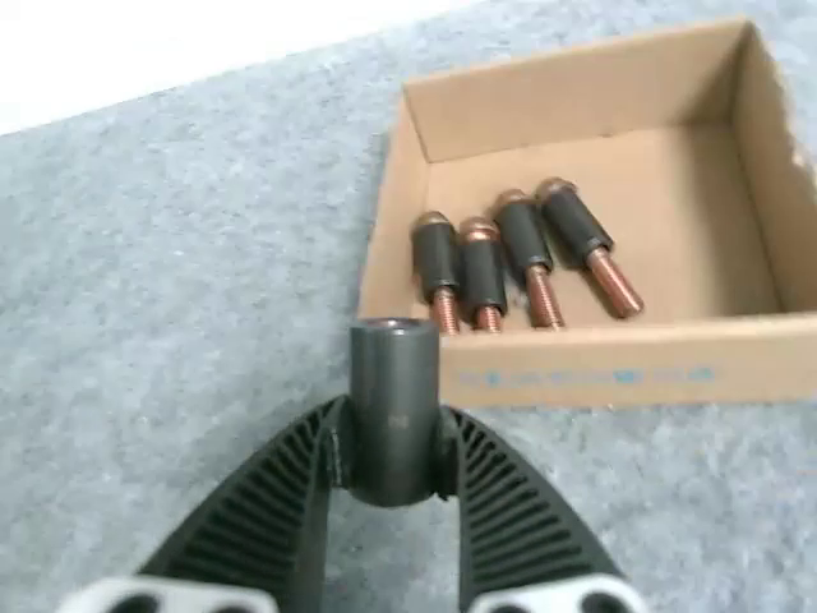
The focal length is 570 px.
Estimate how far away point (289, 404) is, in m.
0.250
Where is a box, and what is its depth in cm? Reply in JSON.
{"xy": [665, 124], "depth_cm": 28.0}
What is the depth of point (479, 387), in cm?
20.7
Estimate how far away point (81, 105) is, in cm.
45.1
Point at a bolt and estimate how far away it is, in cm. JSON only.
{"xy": [568, 216], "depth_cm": 24.8}
